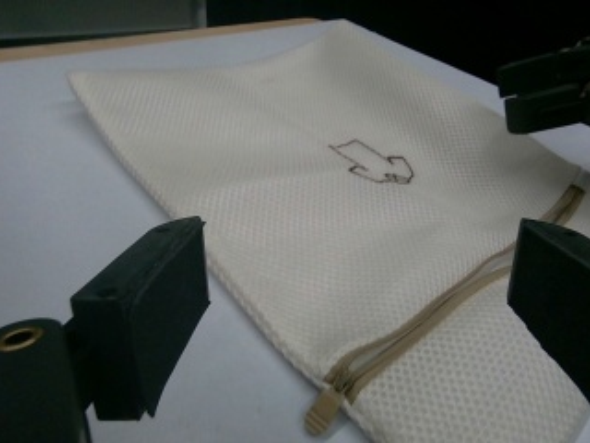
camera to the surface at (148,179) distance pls It's about 26.4 centimeters away.
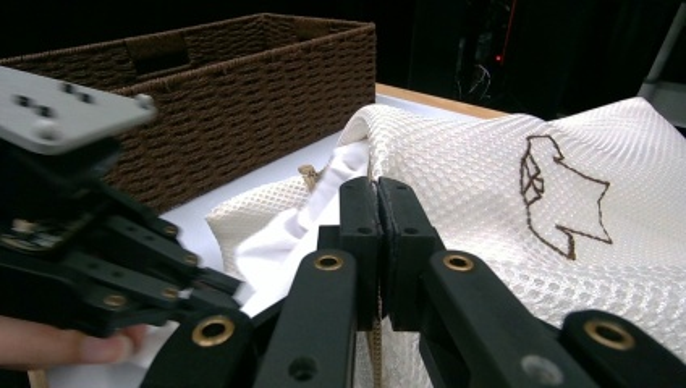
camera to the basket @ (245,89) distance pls It's about 35.1 centimeters away.
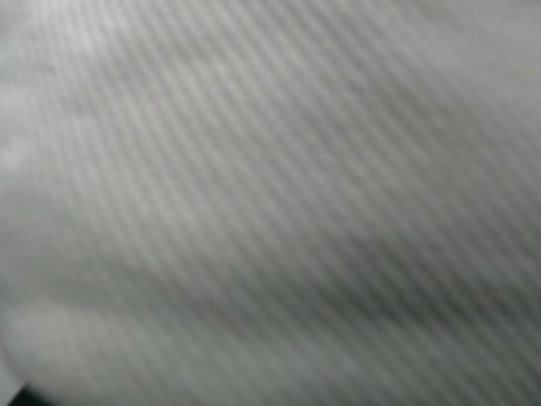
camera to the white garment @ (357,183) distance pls It's about 5.0 centimeters away.
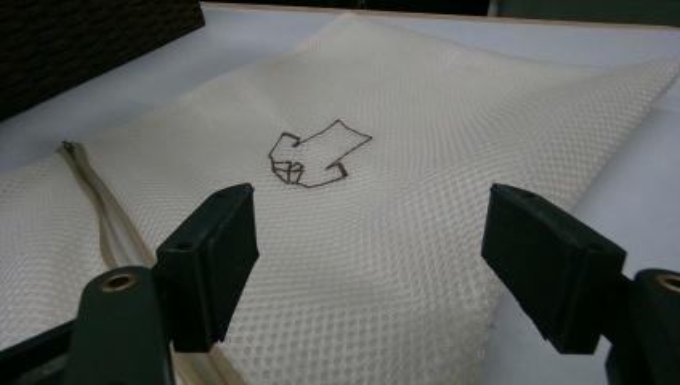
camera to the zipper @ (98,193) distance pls It's about 20.3 centimeters away.
